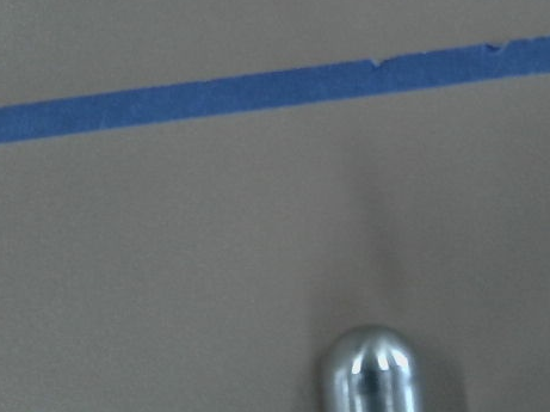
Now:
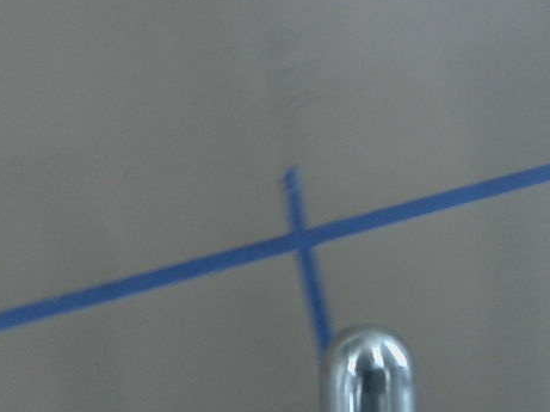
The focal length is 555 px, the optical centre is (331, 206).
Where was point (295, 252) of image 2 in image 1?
out of view
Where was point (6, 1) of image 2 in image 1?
out of view
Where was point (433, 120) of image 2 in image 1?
out of view
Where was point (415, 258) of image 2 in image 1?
out of view
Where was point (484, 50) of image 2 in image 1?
out of view
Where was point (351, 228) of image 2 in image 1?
out of view
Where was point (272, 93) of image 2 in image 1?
out of view
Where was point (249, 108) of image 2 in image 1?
out of view
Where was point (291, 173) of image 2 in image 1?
out of view
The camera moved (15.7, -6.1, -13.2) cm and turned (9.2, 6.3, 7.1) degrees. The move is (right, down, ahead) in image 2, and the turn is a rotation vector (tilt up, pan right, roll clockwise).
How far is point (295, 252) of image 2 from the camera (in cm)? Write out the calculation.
Match in image 1: out of view, so can't triangulate
Depth by eye ≈ 30.2 cm
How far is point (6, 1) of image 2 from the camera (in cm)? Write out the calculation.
Match in image 1: out of view, so can't triangulate
Depth by eye ≈ 30.2 cm
